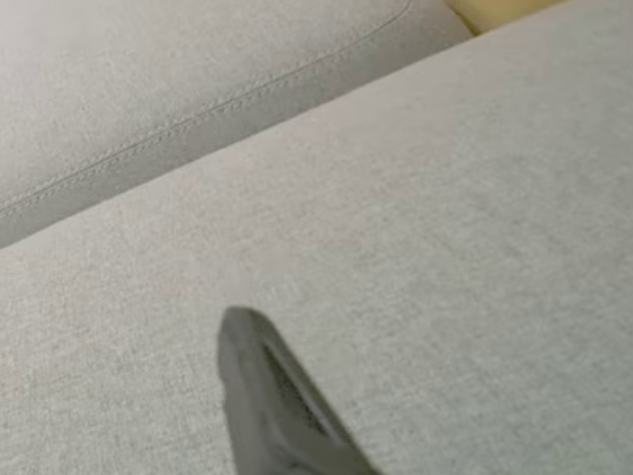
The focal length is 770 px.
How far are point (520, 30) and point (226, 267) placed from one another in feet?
0.722

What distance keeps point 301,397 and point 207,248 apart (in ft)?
0.778

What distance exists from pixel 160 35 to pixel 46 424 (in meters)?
0.439

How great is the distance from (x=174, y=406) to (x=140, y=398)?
0.015m

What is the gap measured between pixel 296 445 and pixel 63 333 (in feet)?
0.774

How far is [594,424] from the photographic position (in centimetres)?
21.8

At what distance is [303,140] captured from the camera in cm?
39.6

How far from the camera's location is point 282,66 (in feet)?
1.869

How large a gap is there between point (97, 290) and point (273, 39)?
31.9 cm

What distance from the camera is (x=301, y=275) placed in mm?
292

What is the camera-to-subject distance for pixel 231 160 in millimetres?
408

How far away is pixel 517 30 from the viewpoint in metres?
0.446

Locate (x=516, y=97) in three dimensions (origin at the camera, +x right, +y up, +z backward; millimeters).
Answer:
(78, 57, -366)

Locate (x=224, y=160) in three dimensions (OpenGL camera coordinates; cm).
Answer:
(-4.7, 4.0, -41.2)

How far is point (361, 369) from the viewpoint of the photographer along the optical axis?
24.7cm

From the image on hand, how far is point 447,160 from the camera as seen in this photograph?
33.4 centimetres

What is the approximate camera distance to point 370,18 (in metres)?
0.593

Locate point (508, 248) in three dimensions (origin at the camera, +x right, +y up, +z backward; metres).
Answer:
(0.058, -0.004, -0.280)
